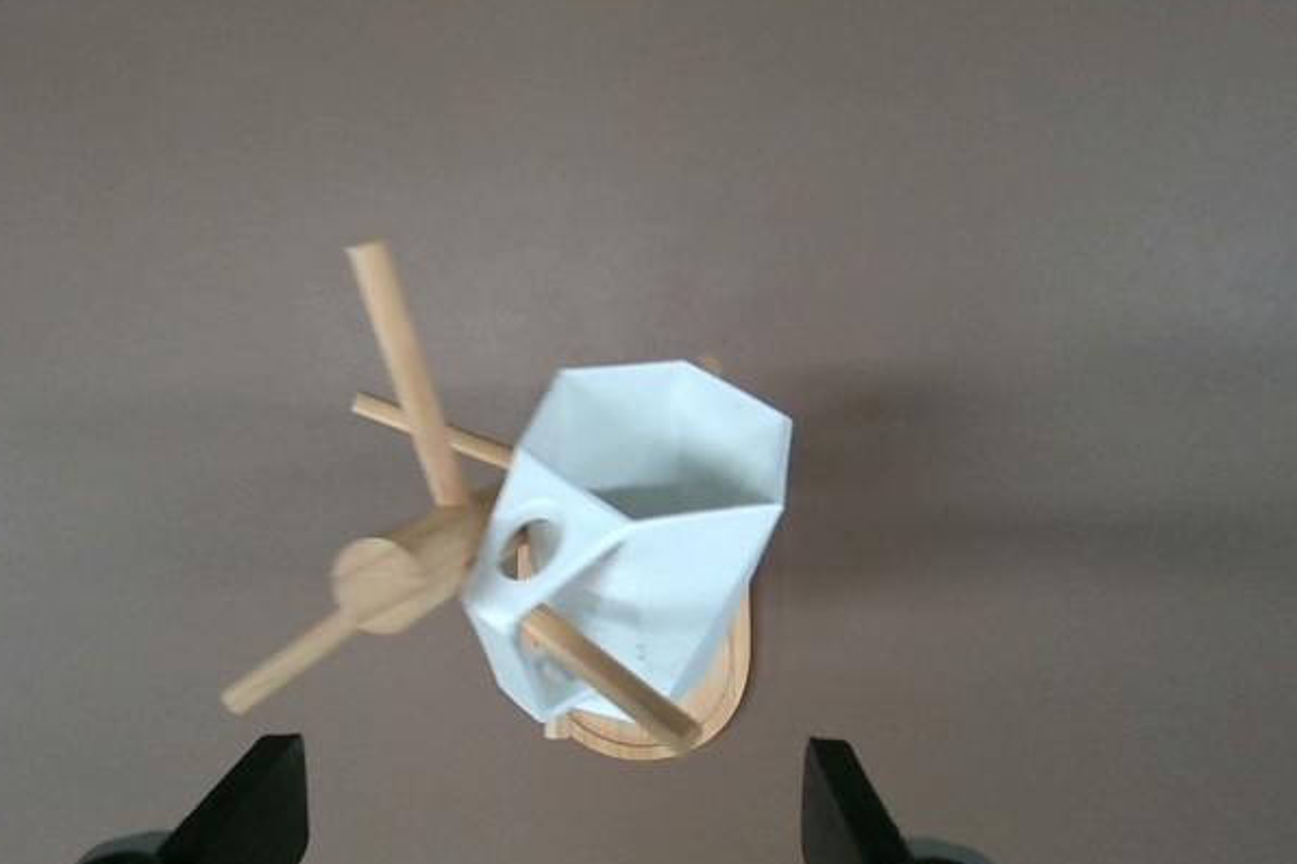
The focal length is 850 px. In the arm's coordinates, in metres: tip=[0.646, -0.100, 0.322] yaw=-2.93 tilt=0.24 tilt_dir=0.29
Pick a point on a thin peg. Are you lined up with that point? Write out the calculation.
Thin peg: at (608, 673)
Going straight down, the gripper lands at: (612, 699)
Offset right in the picture ≈ -0.002 m
Offset up in the picture ≈ 0.006 m
Picture right, in the arm's axes = (cos(yaw), sin(yaw)) = (cos(-2.93), sin(-2.93)) = (-0.978, -0.210)
Picture up, in the arm's axes = (-sin(yaw), cos(yaw)) = (0.210, -0.978)
Move = offset right · picture right + offset up · picture up = -0.002 · (-0.978, -0.210) + 0.006 · (0.210, -0.978) = (0.003, -0.005) m
New position = tip + move = (0.646, -0.100) + (0.003, -0.005) = (0.649, -0.105) m
Distance to move = √(0.003² + (-0.005)²) = 0.006 m
Lined up (within 0.02 m)? 0.006 < 0.02, so yes
